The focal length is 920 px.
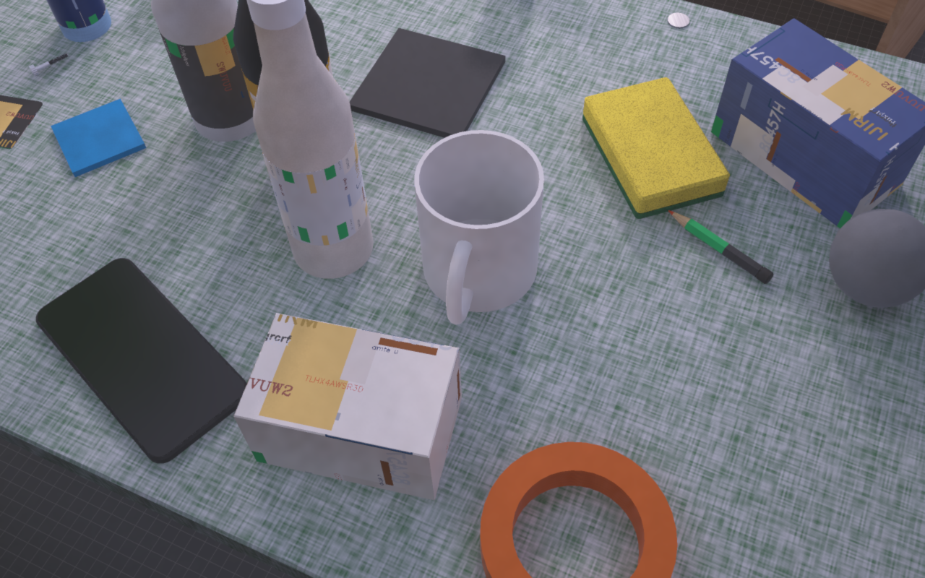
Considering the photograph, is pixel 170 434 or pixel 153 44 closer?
pixel 170 434

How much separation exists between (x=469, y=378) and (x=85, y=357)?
260 millimetres

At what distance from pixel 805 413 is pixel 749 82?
0.244 metres

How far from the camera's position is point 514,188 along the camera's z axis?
0.647m

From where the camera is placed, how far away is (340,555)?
1.818 feet

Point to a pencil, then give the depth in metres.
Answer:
(724, 248), 0.664 metres

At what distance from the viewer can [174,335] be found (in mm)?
634

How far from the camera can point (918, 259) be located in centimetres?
59.3

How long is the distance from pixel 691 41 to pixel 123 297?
1.677 feet

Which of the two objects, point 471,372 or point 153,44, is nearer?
point 471,372

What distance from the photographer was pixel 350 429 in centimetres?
52.8

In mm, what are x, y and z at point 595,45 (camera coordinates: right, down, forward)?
(115, -211, 799)

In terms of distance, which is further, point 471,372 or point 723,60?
point 723,60

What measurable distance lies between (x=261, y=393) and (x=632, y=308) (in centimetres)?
26.3

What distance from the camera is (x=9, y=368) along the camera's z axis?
632 millimetres

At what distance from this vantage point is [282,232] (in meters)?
0.693

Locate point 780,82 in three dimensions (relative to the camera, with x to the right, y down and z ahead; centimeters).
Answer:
(22.6, -14.7, 65.9)

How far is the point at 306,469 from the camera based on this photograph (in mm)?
580
